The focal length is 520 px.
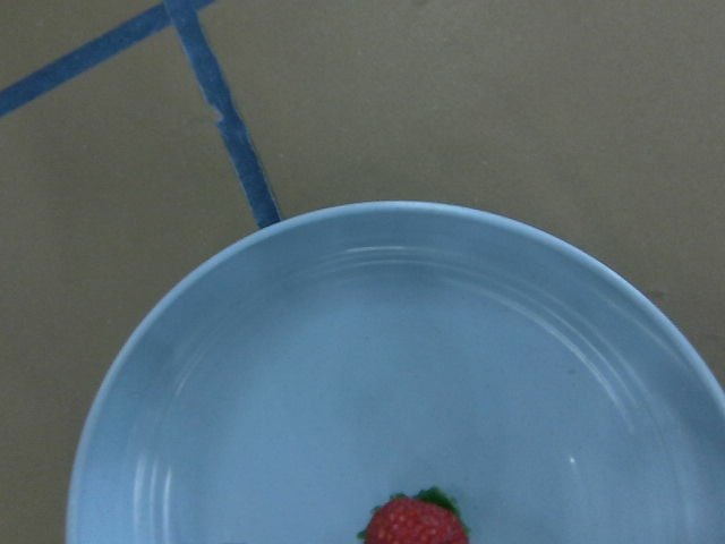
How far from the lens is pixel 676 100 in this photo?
0.167m

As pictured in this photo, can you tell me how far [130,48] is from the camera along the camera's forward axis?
19.5 cm

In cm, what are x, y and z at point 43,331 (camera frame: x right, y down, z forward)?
(-11.8, 2.3, 19.3)

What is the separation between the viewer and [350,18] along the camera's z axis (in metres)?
0.184

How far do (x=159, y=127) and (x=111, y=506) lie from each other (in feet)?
0.426

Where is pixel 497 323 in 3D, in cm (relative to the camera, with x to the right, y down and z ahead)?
(4.3, 1.7, 16.7)

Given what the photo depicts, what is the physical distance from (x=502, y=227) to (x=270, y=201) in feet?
0.267

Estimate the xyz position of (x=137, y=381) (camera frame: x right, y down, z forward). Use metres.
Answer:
(-0.072, 0.035, 0.166)

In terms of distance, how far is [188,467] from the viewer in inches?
6.96

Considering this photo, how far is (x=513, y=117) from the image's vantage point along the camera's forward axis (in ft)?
0.570

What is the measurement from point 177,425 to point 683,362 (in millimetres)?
156

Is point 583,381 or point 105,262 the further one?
point 105,262

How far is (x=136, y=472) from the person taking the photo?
172 mm

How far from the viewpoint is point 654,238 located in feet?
0.542

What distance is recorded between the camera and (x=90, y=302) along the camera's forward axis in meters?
0.192

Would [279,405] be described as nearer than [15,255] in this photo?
Yes

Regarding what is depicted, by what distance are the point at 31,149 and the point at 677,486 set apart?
24.9 cm

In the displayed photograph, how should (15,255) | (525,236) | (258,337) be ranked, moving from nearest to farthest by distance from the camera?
(525,236) < (258,337) < (15,255)

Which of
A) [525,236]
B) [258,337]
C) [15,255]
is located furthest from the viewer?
[15,255]

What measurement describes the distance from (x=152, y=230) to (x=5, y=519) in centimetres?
12.0

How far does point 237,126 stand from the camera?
18.7 cm

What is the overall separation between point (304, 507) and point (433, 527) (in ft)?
0.141

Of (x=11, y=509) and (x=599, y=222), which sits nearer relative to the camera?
(x=599, y=222)
